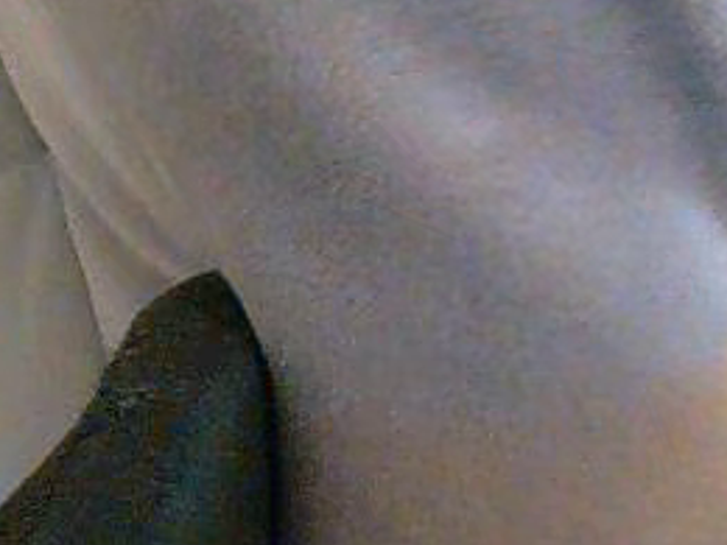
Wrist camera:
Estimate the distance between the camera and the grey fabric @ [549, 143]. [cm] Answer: 7.3
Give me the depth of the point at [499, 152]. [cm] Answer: 7.3
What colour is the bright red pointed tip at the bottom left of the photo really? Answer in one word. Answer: Black
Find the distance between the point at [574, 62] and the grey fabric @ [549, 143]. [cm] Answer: 0.5
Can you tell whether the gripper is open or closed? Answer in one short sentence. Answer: It can't be told, since only one finger-like tip is visible.
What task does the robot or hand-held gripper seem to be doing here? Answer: Possibly handling cloth
